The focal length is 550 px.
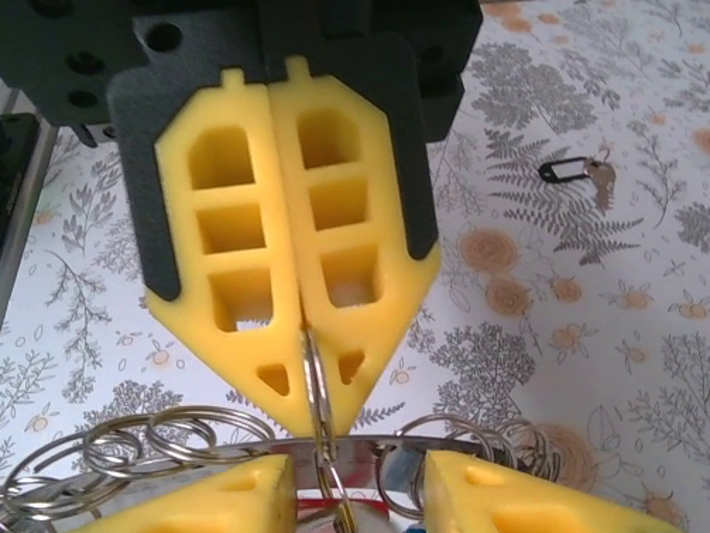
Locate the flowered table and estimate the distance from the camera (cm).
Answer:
[689,356], 32.5 cm

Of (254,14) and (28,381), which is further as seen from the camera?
(28,381)

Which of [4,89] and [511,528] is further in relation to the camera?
[4,89]

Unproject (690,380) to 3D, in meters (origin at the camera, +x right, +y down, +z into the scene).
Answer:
(0.194, 0.065, 0.315)

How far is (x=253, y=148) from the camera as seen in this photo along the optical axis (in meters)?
0.092

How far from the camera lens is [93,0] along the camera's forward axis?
3.71 inches

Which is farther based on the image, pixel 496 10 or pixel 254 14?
pixel 496 10

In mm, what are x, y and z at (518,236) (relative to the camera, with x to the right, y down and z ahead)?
(115, -21, 389)

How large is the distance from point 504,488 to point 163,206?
0.068 m

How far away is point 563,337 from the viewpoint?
335 mm

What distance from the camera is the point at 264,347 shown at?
0.094 meters

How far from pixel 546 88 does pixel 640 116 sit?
8.5cm

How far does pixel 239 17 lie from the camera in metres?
0.095

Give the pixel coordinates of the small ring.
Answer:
(319,382)

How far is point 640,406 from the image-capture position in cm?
30.5

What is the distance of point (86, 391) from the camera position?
1.035ft

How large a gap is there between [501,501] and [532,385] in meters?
0.260

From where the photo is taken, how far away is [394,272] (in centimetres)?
9.6

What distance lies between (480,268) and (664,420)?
5.47 inches
